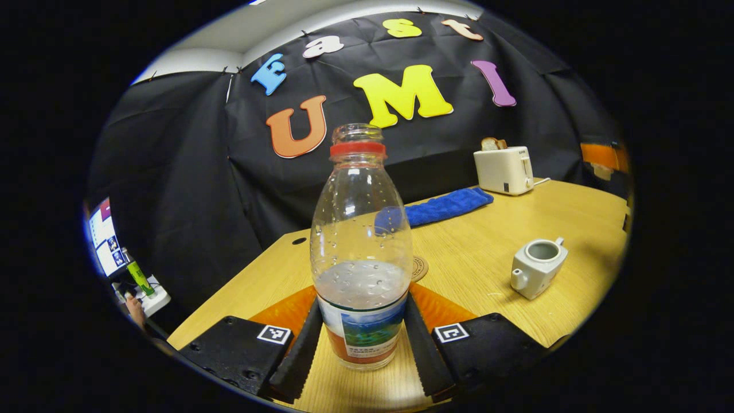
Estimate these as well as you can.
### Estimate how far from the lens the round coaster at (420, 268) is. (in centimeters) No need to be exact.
24cm

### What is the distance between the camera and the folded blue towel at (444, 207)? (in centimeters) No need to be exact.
43cm

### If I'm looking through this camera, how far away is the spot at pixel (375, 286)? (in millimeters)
89mm

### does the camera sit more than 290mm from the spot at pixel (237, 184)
yes

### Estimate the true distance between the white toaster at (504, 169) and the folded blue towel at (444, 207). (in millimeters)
232mm

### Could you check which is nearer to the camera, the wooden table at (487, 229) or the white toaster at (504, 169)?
the wooden table

